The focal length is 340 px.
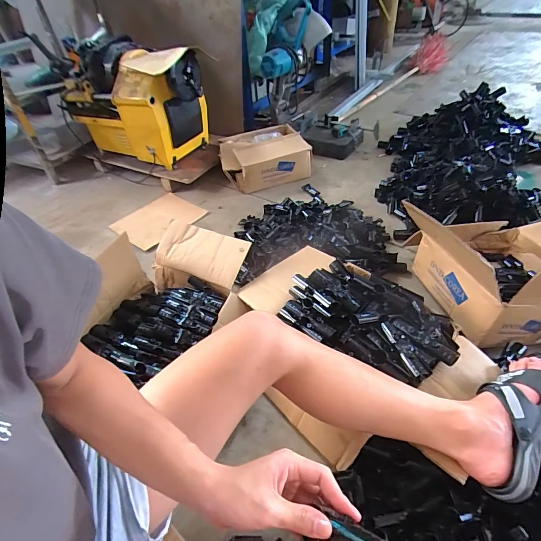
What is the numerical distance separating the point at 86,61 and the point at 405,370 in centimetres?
164.9

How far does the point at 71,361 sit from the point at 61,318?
0.269 ft

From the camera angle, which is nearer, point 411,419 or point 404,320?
point 411,419

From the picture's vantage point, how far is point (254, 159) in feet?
4.468

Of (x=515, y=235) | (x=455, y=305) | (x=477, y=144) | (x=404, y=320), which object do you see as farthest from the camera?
(x=477, y=144)

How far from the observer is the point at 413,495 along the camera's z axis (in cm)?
58.8

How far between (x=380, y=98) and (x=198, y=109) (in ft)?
4.180

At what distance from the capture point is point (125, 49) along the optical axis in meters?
1.372

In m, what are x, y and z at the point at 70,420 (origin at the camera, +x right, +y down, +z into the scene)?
(-0.226, 0.169, 0.383)

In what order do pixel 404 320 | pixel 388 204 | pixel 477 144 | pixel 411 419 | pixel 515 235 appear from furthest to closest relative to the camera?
pixel 477 144 > pixel 388 204 > pixel 515 235 > pixel 404 320 > pixel 411 419

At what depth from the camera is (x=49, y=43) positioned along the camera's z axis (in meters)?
1.874

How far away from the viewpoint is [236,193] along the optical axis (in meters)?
1.484

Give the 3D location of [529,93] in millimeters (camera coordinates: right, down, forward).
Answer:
(1642, -1122, 2153)

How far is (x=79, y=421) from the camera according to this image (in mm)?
380

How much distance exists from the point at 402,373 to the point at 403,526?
249 millimetres

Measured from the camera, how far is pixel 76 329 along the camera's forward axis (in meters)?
0.364

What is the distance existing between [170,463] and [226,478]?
0.202 feet

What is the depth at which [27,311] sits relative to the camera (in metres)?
0.281

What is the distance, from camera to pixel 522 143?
1.440 m

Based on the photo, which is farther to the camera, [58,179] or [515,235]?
[58,179]

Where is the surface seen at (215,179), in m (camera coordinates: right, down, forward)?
(-0.246, -0.407, 1.523)

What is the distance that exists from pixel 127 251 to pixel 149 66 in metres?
0.817

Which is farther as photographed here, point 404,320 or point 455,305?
point 455,305
